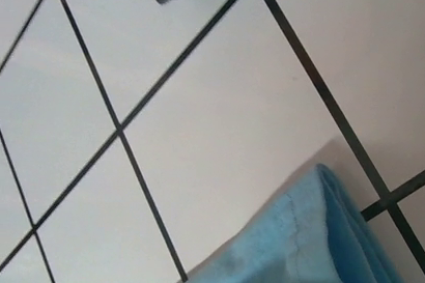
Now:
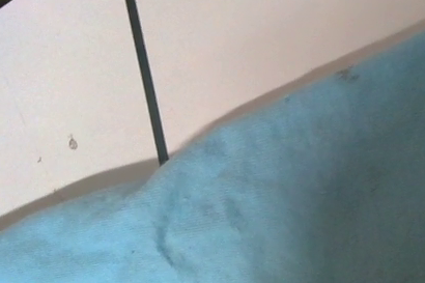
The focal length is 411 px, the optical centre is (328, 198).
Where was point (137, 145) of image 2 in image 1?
out of view
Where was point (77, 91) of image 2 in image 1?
out of view
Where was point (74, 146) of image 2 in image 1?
out of view
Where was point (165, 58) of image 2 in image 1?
out of view
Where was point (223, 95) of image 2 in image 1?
out of view
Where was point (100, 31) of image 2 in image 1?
out of view
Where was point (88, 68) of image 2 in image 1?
out of view
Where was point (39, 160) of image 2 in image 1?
out of view
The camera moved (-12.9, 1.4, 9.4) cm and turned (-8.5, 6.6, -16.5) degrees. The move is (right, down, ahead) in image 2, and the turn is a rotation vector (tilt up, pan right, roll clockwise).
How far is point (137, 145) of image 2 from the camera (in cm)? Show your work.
Match in image 1: out of view, so can't triangulate
Depth ≈ 12.3 cm
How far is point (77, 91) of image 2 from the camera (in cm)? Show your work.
Match in image 1: out of view, so can't triangulate
Depth ≈ 13.2 cm
